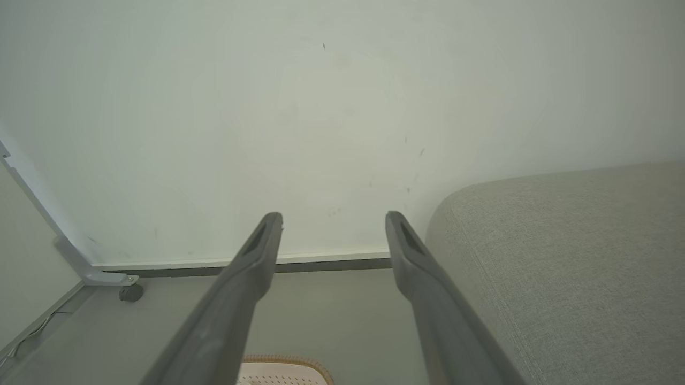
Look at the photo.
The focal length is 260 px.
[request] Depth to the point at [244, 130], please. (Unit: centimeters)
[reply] 58.7
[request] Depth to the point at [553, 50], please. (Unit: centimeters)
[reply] 45.2
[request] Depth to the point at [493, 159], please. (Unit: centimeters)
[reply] 56.9
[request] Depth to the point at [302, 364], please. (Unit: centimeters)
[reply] 44.0
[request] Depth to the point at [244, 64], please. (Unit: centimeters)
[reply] 51.4
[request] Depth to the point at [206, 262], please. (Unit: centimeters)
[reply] 81.1
